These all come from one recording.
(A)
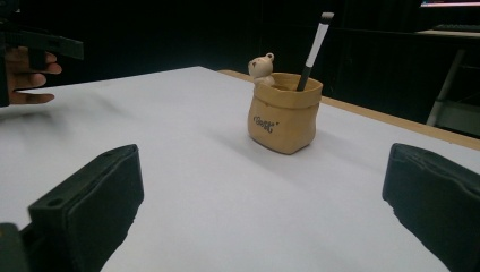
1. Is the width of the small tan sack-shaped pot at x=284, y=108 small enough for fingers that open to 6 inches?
yep
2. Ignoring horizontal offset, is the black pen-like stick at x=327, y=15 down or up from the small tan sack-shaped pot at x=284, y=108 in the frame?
up
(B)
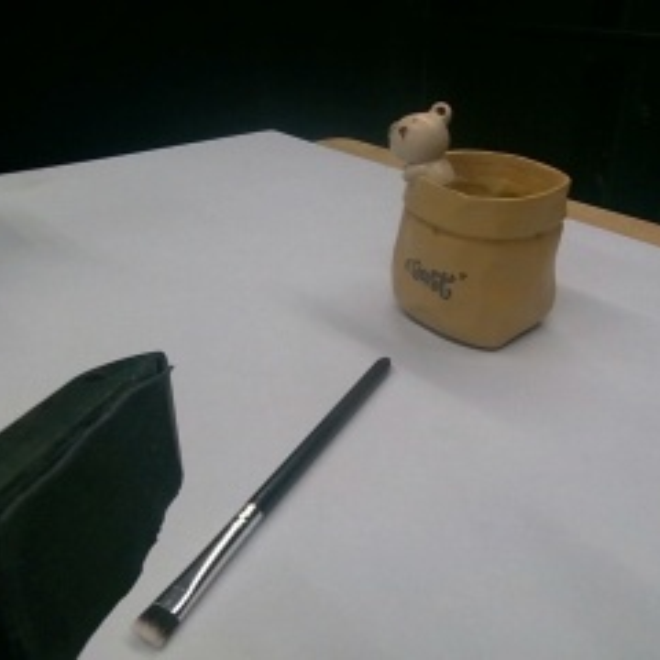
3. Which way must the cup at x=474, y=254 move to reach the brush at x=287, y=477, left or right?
left
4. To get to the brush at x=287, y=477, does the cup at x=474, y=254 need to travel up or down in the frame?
down
